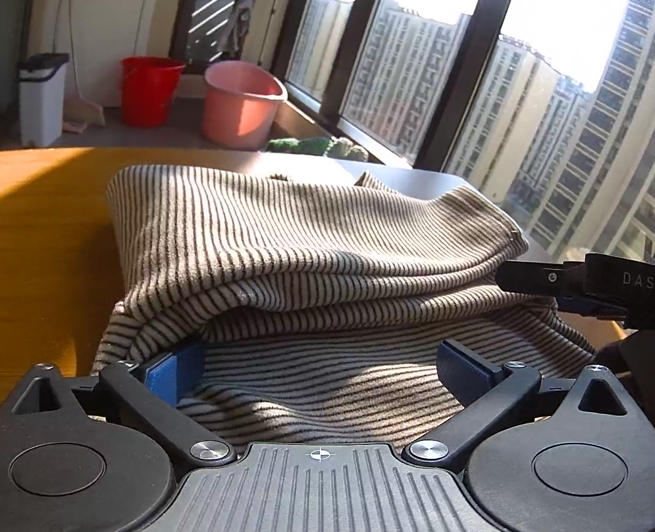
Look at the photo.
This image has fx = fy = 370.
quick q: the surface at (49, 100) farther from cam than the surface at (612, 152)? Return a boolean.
true
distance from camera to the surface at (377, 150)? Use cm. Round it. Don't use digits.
one hundred forty-six centimetres
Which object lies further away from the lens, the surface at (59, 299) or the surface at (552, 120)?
the surface at (552, 120)
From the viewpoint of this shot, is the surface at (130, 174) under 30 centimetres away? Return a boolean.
true
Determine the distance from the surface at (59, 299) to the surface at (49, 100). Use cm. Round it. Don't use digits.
one hundred fifty-eight centimetres
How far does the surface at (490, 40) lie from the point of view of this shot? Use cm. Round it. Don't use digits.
ninety-four centimetres
